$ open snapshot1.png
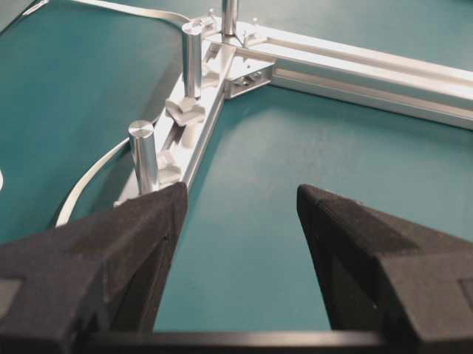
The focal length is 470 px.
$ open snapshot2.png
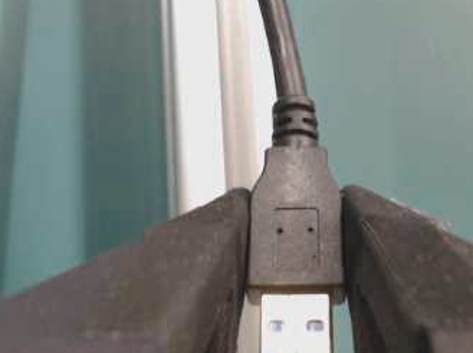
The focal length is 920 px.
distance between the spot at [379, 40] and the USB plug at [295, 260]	152 millimetres
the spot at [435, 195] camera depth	259 millimetres
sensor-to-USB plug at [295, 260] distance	131 millimetres
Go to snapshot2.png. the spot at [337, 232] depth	134 millimetres
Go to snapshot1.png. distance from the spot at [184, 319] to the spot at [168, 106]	131 millimetres
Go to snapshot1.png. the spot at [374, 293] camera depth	96 millimetres
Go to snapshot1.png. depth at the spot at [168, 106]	300 millimetres
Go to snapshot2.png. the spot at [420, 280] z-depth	94 millimetres
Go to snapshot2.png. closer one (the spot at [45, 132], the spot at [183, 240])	the spot at [183, 240]
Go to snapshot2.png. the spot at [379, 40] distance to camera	270 millimetres
